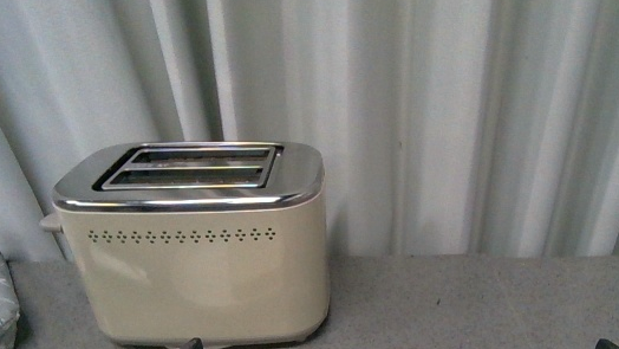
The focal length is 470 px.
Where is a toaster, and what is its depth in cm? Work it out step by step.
Pixel: (196, 239)
Edges: (71, 249), (325, 242)
Span in pixels = sqrt((325 - 71)^2 + (249 - 242)^2) = 254 px
True span: about 23.9 cm
Distance from the camera = focal length * true span / span in pixels = 470 * 23.9 / 254 = 44.2 cm
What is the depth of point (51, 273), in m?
0.640
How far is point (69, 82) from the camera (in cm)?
53.8
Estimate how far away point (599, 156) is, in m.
0.628
